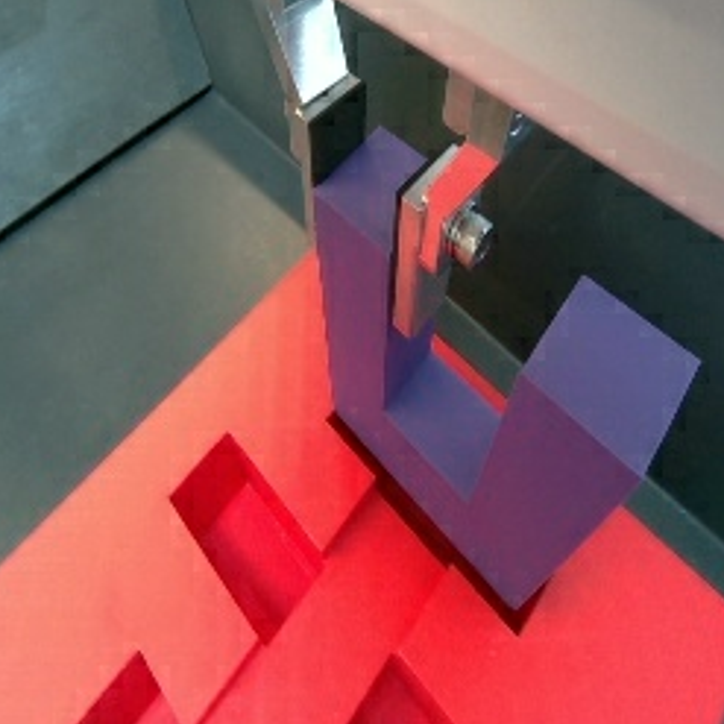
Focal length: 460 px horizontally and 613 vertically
Input: Where along the depth axis is pixel 511,48, counting from the camera? (in millimetres)
Output: ~70 millimetres.
Input: Where along the depth axis is pixel 244,499, counting from the camera? (in millimetres)
Output: ~244 millimetres.
Input: Where along the depth axis is pixel 341,177, counting from the camera? (in millimetres)
Output: ~139 millimetres.
Input: Where along the depth axis is pixel 593,646, counting from the camera? (in millimetres)
Output: ~173 millimetres.
Input: Where along the depth axis is pixel 479,534, counting from the camera? (in millimetres)
Output: ~169 millimetres.
Input: Where along the depth axis is pixel 279,655, counting from the camera? (in millimetres)
Output: ~180 millimetres.
Input: How far is pixel 599,605 from where the picture was taken? (in millimetres)
Output: ~179 millimetres.
